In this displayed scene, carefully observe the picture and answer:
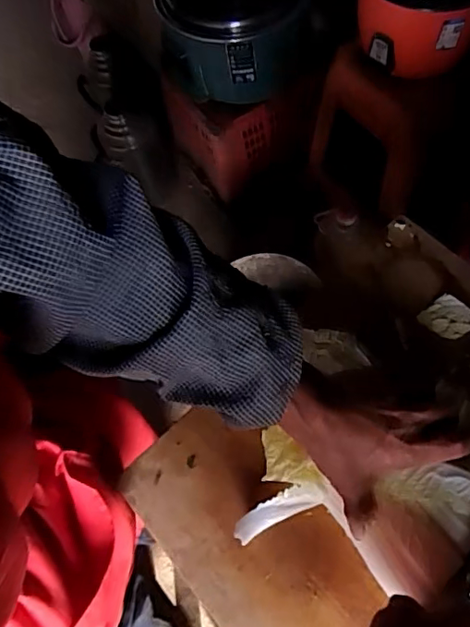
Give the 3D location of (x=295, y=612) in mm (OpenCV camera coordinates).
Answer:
(49, 229, 433)

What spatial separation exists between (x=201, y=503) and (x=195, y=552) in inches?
1.42

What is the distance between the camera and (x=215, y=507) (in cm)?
46.7

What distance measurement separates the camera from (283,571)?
44.6cm

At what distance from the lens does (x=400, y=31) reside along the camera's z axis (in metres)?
0.89

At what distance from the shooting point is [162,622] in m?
1.14

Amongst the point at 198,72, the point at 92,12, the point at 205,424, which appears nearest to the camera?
the point at 205,424

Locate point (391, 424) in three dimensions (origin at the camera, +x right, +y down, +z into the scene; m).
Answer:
(0.117, 0.080, 0.386)

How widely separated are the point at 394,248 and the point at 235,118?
0.88 metres

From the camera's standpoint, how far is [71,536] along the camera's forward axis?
0.45 metres

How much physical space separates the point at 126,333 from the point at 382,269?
0.31m

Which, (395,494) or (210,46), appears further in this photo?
(210,46)

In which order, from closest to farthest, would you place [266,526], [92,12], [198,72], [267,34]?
[266,526] → [267,34] → [198,72] → [92,12]

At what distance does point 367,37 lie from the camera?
3.181 feet

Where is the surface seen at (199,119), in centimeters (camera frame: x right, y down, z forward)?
(-9.0, -50.2, 129.5)

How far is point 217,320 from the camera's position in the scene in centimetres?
33.4

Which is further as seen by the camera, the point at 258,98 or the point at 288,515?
the point at 258,98

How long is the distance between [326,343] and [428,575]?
18.9 centimetres

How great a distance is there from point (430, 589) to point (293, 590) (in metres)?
0.11

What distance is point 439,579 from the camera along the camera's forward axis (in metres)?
0.37

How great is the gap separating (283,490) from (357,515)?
2.58 inches

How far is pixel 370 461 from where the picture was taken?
0.38 m

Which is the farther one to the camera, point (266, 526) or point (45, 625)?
point (266, 526)
